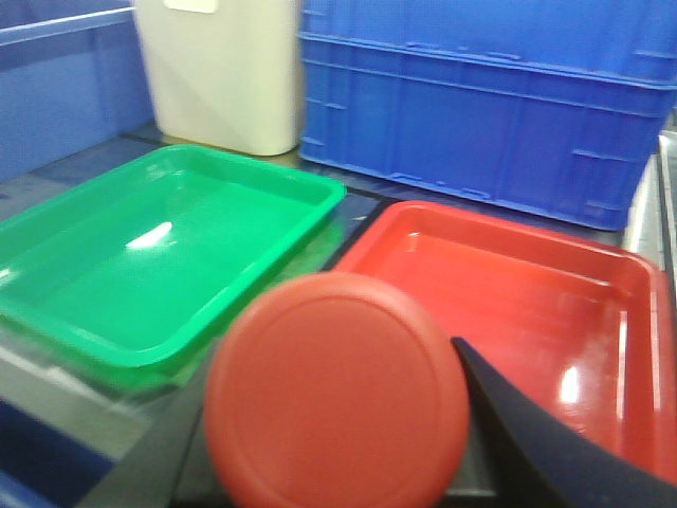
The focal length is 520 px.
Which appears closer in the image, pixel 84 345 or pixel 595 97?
pixel 84 345

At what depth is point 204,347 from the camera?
0.403m

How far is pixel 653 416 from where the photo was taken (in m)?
0.334

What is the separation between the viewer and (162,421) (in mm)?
89

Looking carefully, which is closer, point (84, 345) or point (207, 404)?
point (207, 404)

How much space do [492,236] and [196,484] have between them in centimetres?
49.0

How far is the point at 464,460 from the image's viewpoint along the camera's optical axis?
8.7 centimetres

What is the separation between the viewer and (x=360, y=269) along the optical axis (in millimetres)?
472

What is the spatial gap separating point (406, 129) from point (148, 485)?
1.951ft

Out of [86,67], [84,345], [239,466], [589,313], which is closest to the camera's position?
[239,466]

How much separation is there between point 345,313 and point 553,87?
531 millimetres

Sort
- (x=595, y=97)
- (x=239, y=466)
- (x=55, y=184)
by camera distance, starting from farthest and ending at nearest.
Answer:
(x=55, y=184)
(x=595, y=97)
(x=239, y=466)

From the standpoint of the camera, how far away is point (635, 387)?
37.5 cm

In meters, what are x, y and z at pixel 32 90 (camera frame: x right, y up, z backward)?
(-0.365, 0.178, -0.632)

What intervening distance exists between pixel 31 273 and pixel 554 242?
0.493 m

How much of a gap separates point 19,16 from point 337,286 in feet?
3.428

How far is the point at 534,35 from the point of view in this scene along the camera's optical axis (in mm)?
527

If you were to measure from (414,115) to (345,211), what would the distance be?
14.0 centimetres

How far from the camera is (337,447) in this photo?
75mm

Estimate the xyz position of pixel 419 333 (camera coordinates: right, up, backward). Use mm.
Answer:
(13, -15, -83)

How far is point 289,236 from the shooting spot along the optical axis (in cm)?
49.8

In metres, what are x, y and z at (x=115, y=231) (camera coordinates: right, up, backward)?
(-0.233, 0.008, -0.554)
